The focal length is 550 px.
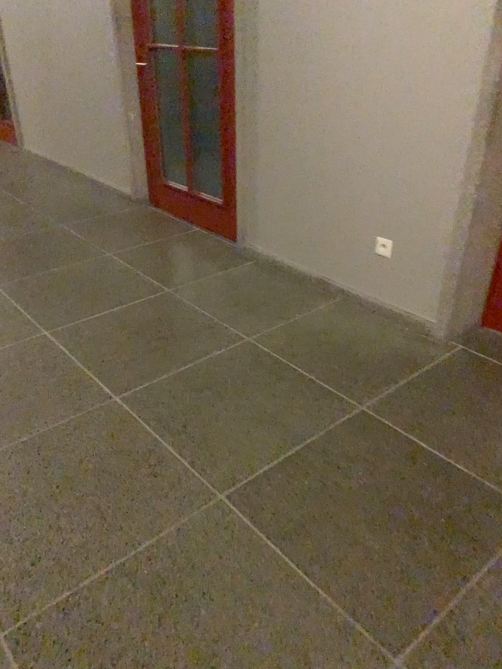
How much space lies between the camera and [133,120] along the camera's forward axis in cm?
402

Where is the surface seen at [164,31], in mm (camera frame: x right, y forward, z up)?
(-534, 3471, 1854)

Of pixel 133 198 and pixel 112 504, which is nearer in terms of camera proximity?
pixel 112 504

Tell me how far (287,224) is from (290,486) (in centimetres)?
170

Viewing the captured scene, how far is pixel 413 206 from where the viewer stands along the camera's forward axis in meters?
2.45

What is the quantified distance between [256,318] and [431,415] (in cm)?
101

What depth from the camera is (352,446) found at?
196 centimetres

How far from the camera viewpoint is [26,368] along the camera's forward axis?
2.39 m

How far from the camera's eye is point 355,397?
87.0 inches

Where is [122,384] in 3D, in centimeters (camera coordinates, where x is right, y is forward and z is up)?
(-52, 229, -24)

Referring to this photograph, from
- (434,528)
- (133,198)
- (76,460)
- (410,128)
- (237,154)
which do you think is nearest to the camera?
(434,528)

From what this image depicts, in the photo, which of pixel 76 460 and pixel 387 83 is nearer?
pixel 76 460

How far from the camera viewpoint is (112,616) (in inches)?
55.5

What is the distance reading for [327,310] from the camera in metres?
2.83

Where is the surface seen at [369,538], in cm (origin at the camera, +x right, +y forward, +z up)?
(35, 162, -62)

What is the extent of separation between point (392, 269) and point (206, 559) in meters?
1.65

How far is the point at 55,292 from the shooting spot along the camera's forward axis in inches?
119

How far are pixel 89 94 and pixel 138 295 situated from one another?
86.6 inches

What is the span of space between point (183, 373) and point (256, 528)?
87 cm

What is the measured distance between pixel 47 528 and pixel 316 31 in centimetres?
232

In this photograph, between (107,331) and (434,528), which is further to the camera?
(107,331)

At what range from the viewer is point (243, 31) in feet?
9.47

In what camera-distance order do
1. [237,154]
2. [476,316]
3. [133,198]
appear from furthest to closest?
[133,198] > [237,154] > [476,316]
